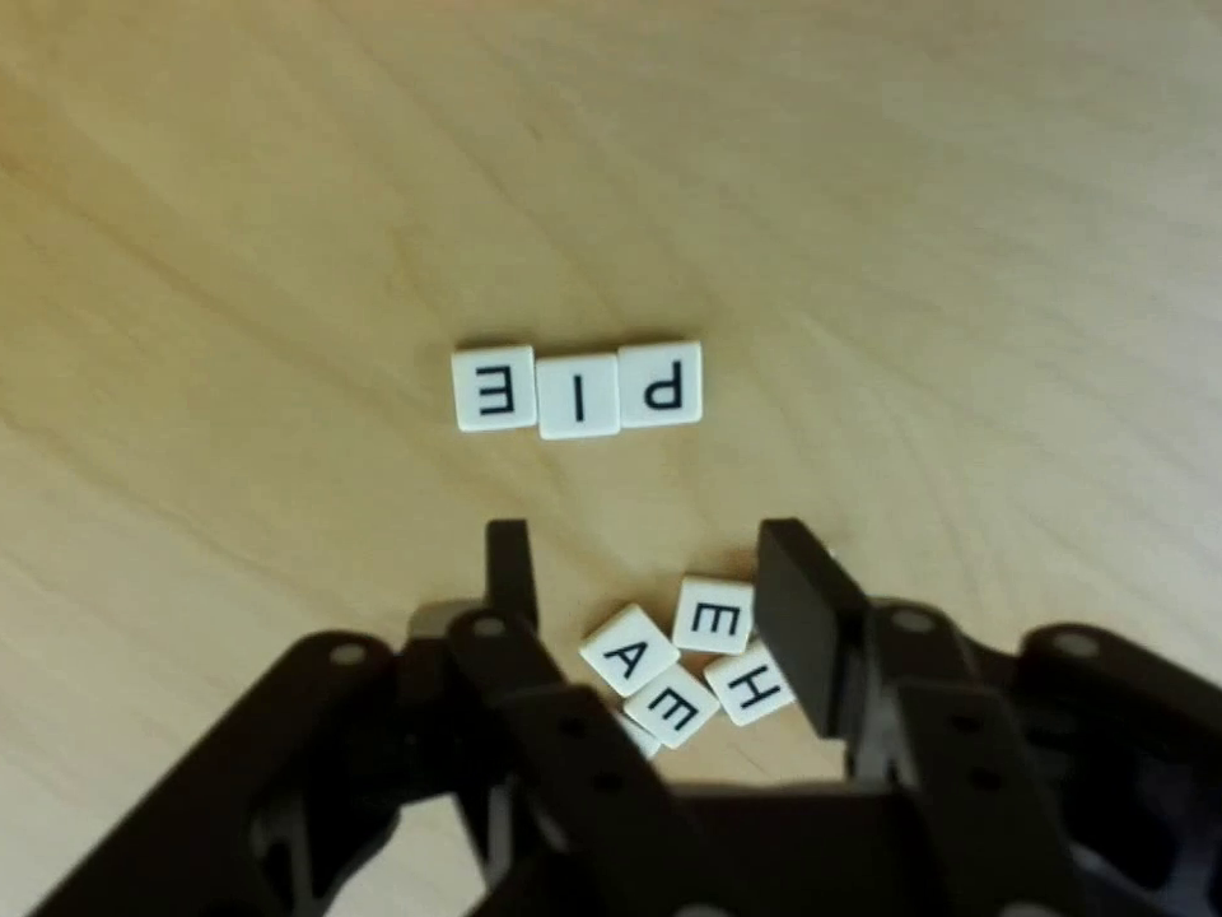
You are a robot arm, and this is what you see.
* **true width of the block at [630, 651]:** 0.8 inches
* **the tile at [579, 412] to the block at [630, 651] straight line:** 2.5 inches
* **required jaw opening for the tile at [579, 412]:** 0.7 inches
